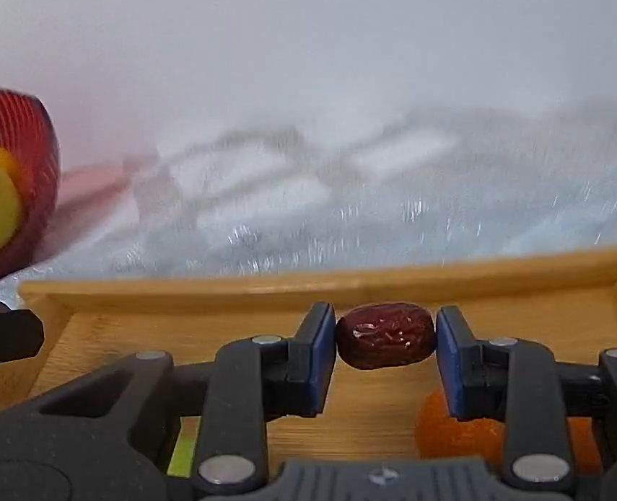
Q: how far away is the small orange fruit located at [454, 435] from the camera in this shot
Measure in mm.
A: About 166 mm from the camera.
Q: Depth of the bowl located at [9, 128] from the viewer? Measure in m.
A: Somewhere near 0.43 m.
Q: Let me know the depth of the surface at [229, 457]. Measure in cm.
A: I'd say 7 cm.
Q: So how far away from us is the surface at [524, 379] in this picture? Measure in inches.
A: Its depth is about 3 in.
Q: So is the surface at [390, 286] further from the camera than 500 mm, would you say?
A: No
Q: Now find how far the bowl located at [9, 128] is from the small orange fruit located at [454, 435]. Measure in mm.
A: Roughly 451 mm in a straight line.
